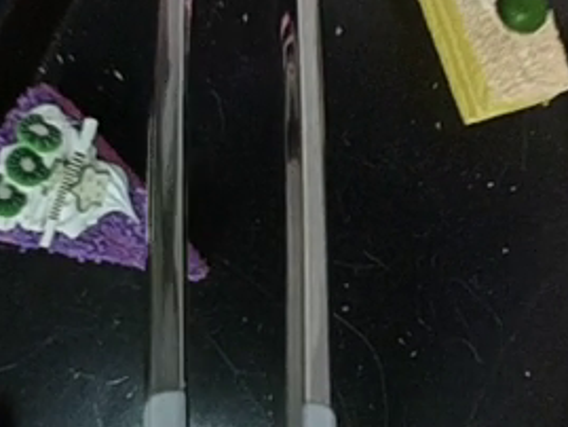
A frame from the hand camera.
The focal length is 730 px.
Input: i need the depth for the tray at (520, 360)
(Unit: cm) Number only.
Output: 22.6
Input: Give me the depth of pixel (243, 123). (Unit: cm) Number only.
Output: 22.6
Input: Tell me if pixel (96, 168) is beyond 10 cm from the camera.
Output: yes
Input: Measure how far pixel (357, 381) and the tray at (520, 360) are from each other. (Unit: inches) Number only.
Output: 2.1
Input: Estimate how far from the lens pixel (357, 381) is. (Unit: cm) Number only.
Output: 22.3
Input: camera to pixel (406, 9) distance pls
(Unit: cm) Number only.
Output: 22.9
